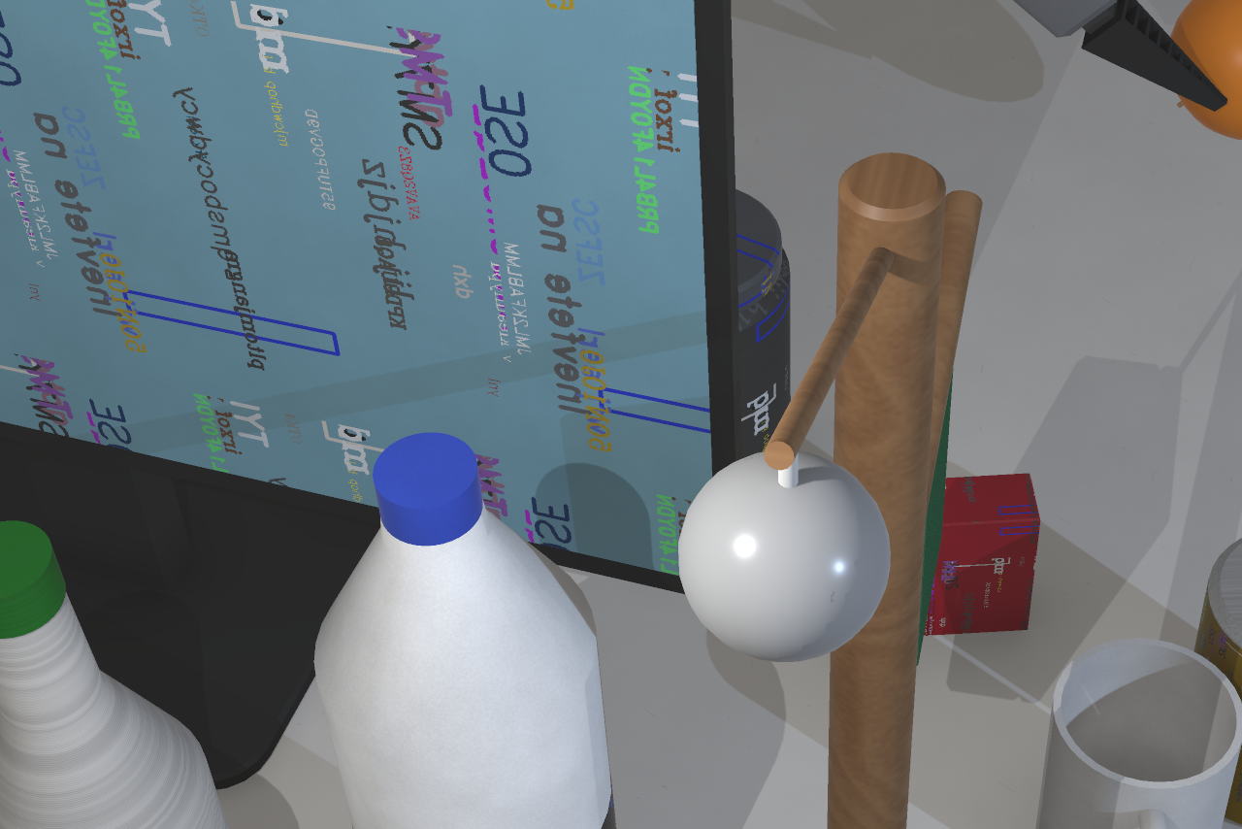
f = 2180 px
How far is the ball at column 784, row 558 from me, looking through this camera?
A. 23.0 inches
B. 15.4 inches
B
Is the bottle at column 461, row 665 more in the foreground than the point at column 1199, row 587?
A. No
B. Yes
B
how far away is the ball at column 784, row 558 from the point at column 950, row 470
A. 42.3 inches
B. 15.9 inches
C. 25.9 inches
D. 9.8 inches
C
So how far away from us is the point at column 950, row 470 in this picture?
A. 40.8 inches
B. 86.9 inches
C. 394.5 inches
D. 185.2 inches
A
